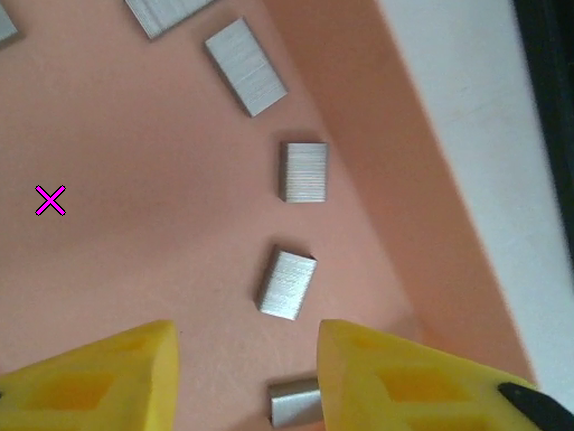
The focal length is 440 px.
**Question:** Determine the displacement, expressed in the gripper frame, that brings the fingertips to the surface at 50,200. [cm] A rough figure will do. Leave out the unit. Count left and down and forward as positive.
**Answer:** +5, -2, +3

